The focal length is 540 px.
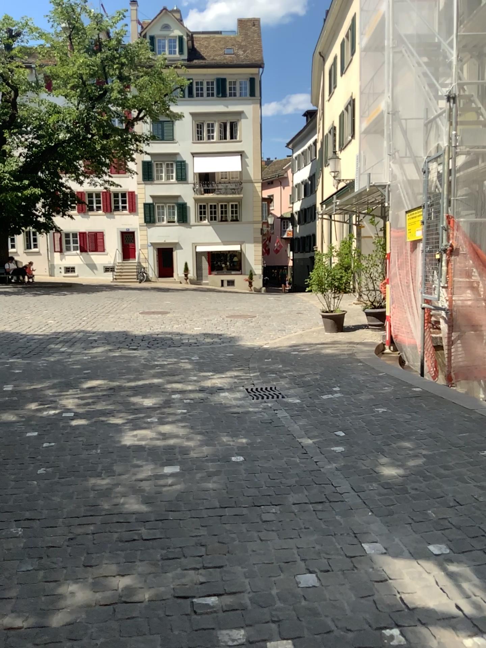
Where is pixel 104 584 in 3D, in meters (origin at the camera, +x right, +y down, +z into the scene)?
(-0.61, 1.14, 2.34)

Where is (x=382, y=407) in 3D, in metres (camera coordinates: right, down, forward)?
(1.28, 0.79, 4.97)

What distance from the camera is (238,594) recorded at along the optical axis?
2.28 m

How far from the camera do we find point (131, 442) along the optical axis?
13.6 ft

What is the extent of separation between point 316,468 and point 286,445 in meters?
0.49

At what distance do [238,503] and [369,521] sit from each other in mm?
750

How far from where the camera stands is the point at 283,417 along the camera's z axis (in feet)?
15.9

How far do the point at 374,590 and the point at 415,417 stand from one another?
99.3 inches

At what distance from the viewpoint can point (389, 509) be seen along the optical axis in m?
3.07

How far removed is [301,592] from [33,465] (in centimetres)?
219

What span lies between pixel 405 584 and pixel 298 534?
0.61 m

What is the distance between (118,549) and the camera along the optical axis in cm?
263

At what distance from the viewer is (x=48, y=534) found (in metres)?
2.78

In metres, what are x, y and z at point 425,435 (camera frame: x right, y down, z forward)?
(1.42, 0.89, 4.22)

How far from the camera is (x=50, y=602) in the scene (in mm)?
2225

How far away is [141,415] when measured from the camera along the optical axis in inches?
192

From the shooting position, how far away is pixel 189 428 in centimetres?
455
